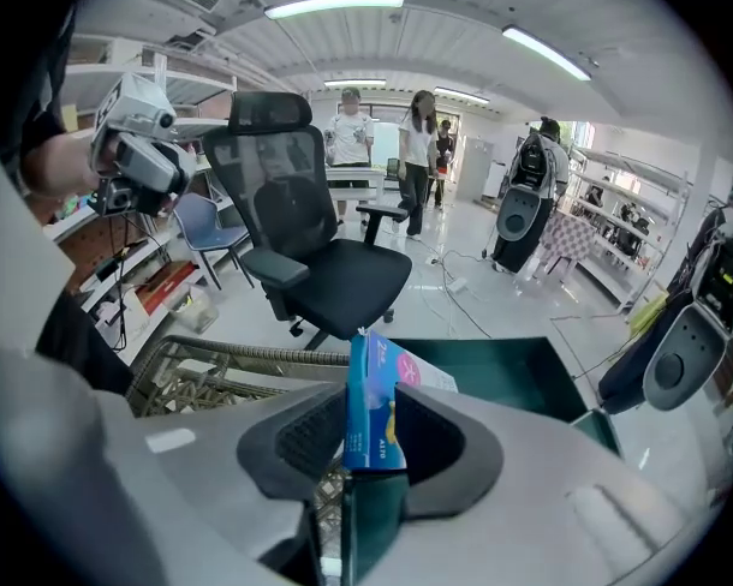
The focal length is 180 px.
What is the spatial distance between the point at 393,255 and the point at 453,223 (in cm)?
249.4

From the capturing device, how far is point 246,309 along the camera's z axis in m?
1.215

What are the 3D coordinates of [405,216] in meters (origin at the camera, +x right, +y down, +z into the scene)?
(0.165, -0.326, 0.728)

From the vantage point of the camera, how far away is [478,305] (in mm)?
1251

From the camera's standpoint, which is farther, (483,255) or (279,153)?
(483,255)

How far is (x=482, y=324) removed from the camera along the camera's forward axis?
1.106m

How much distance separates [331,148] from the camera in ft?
5.305

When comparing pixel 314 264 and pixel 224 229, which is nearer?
pixel 314 264

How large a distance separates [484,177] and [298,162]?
573.9 centimetres

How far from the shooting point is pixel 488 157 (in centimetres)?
371.9

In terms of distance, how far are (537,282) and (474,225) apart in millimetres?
1673

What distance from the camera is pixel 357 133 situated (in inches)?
60.21

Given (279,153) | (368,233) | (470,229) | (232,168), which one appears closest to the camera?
(232,168)

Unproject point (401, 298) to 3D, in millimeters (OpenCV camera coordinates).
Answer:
(261, 40, 1314)

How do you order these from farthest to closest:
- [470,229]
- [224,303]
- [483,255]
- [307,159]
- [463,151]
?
[463,151] → [470,229] → [483,255] → [224,303] → [307,159]

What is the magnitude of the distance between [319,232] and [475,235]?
245.7 centimetres

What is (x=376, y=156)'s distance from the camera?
433.1 centimetres

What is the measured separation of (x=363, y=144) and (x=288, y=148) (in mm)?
1443

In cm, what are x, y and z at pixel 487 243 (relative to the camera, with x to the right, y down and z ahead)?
(167.2, -69.7, 218.6)

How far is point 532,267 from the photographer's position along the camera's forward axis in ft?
5.746

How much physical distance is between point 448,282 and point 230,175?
1.559 m

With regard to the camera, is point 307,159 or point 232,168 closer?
point 232,168

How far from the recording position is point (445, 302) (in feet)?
4.217
